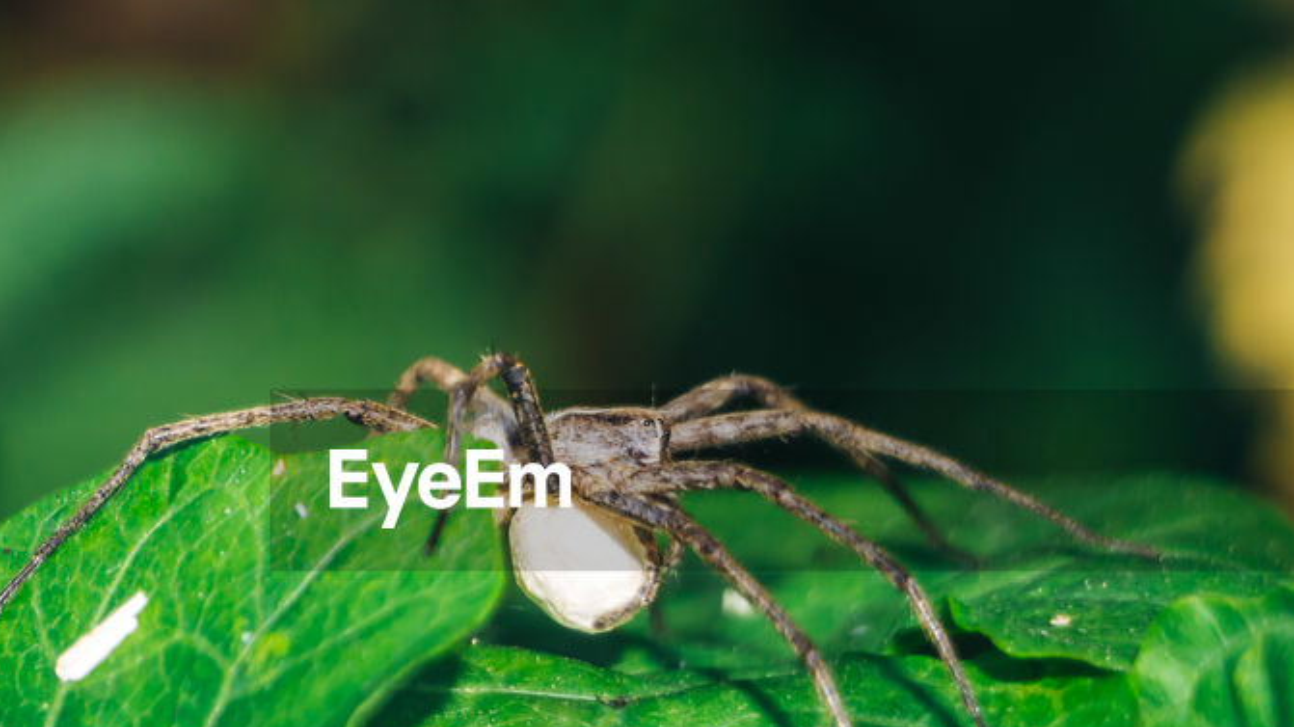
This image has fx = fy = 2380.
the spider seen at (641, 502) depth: 9.6 cm
